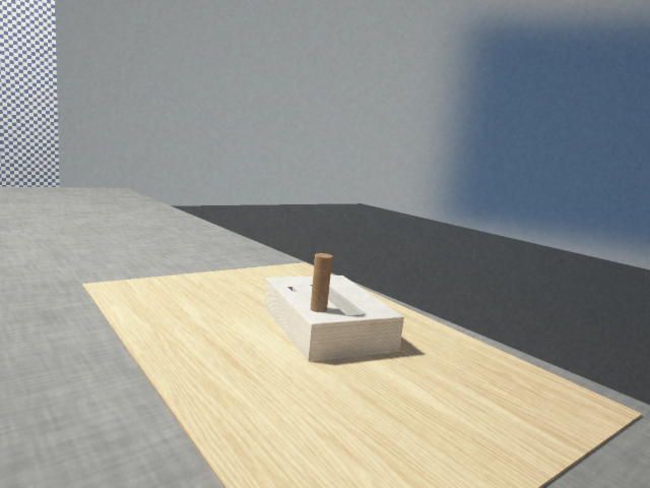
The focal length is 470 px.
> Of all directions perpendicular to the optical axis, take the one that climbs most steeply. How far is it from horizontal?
78 deg
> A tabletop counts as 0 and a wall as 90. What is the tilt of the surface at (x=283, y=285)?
0 deg
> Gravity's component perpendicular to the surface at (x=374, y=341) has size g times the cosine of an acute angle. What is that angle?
90 deg
